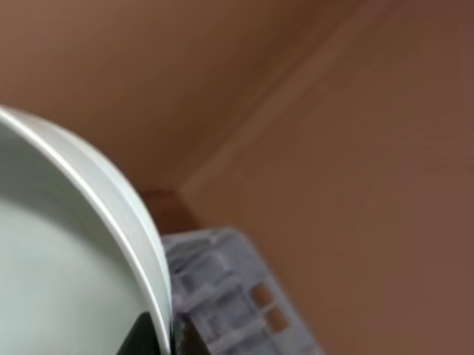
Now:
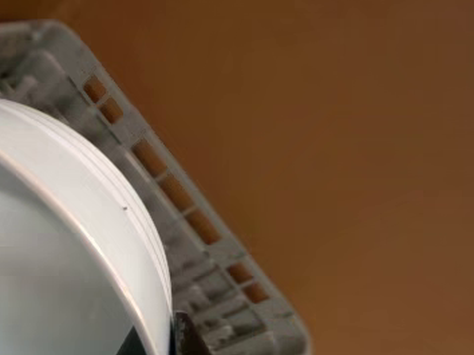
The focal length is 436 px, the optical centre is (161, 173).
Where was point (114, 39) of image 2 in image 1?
[276, 232]
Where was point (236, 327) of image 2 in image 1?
out of view
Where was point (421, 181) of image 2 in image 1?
out of view
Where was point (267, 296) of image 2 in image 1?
out of view
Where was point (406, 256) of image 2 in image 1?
out of view
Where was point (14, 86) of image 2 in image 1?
[181, 282]
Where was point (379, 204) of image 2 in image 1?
out of view
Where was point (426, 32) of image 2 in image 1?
out of view
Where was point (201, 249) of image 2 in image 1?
out of view
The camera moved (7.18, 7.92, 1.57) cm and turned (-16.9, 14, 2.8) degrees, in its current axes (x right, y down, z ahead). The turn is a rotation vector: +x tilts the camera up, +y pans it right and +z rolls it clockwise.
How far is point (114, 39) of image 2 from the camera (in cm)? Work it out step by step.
Match in image 1: (276, 232)
Lens distortion: small
Corrected for the turn = (276, 232) rotated by (16.9, -14, -2.8) degrees = (166, 99)
Disparity in y = 99 - 39 = 60 px
Pixels from centre = 99 - 173 = -74 px
Depth = (focal length * move down - pixels from centre * move ahead) / disparity = (436 * 7.92 - (-74) * 1.57) / 60 = (3453.12 - (-116.18)) / 60 = 3569.3 / 60 = 59.5 cm
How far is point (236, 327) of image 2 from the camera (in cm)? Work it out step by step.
Match in image 1: out of view, so can't triangulate
Depth ~ 56.1 cm
